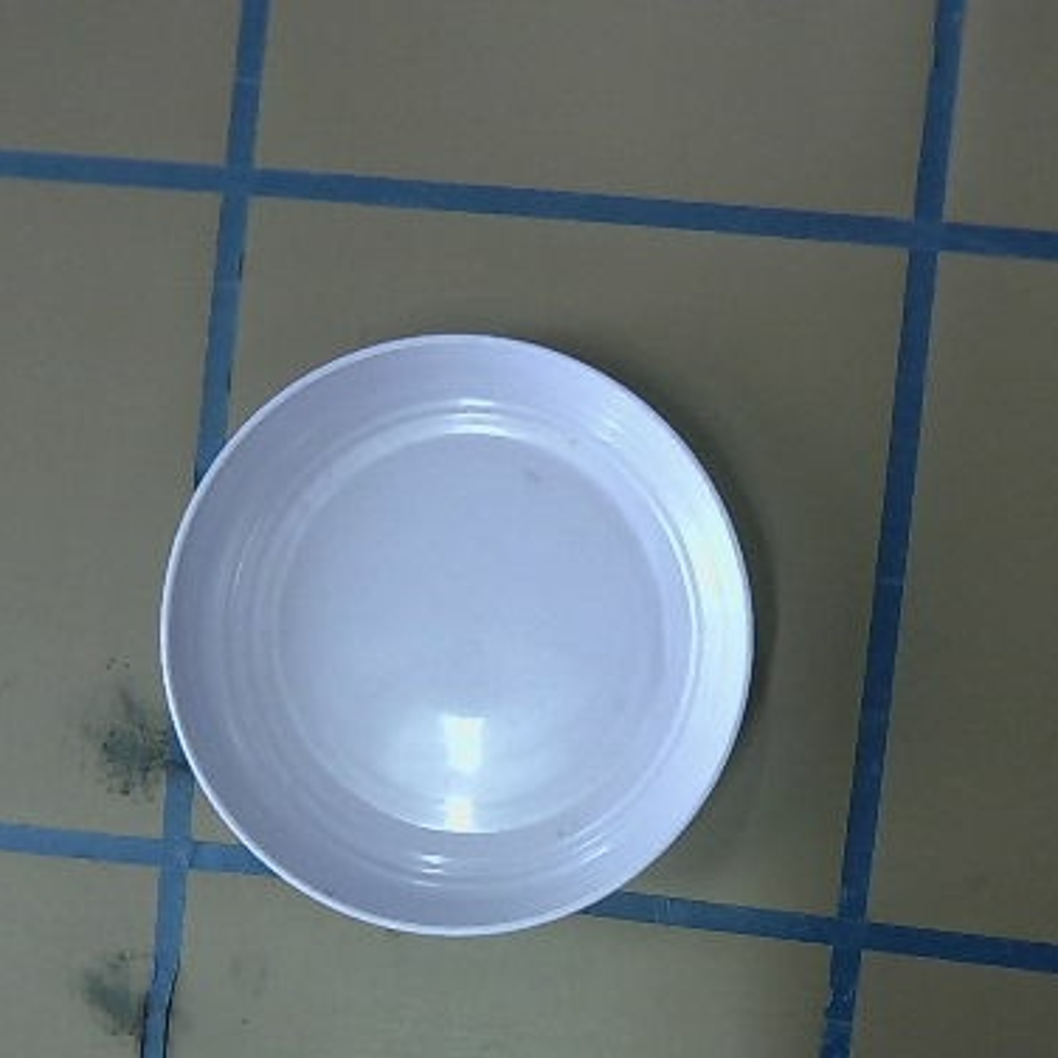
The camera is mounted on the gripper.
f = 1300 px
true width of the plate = 19.9 cm
